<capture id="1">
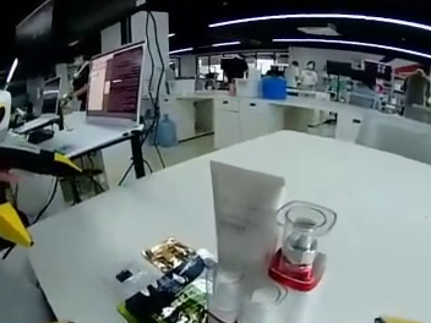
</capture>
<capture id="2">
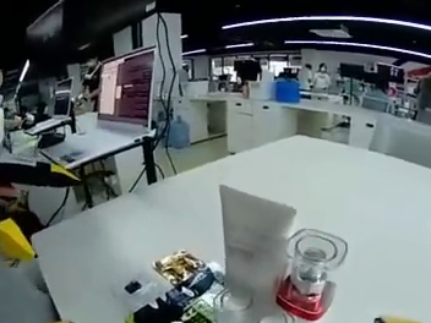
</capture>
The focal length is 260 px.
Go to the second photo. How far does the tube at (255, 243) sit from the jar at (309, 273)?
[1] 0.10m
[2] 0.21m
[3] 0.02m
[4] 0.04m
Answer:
4
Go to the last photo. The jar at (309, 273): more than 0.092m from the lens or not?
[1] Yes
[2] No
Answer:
1
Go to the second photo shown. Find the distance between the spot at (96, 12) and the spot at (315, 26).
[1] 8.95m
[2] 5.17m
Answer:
2
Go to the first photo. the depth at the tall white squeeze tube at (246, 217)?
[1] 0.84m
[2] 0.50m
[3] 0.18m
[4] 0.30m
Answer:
3
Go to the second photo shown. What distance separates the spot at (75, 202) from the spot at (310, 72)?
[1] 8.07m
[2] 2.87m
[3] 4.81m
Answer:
3
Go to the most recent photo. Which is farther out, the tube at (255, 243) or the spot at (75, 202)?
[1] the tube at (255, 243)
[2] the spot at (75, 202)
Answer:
2
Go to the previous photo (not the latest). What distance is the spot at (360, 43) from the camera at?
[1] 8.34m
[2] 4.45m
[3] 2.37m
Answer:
2
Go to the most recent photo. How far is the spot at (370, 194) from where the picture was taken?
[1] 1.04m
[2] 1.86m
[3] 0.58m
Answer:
3
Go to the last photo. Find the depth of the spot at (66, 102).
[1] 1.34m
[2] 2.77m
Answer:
1
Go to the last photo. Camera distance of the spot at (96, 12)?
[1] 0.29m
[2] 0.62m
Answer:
2
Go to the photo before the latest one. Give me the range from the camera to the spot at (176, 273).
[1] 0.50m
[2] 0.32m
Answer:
2
